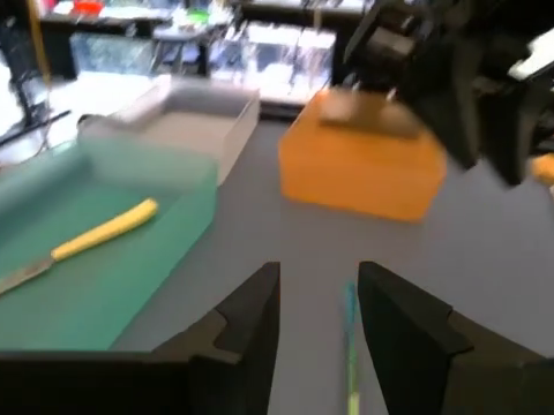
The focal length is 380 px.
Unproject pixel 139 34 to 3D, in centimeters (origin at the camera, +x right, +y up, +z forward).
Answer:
(-69.7, 87.8, 190.2)

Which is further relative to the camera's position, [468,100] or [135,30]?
[135,30]

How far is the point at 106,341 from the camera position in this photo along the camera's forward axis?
0.266 meters

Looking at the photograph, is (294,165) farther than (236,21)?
No

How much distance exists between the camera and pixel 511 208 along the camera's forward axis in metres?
0.460

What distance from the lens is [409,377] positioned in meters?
0.072

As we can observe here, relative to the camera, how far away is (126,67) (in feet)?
11.019

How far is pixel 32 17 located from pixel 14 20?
0.113 meters

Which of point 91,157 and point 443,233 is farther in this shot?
point 91,157

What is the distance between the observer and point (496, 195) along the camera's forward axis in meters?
0.485

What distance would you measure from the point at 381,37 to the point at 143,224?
0.974 feet

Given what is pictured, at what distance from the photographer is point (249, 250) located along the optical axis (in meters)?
0.376

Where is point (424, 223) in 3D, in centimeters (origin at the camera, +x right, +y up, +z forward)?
(17.0, -1.8, 42.7)

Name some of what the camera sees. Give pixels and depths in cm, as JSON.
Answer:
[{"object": "teal handle", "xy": [350, 334], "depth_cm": 29.6}]

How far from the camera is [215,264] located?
1.177 ft

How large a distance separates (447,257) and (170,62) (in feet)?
9.052

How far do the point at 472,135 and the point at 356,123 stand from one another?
1.325 feet

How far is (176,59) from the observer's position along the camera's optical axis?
2.654 metres
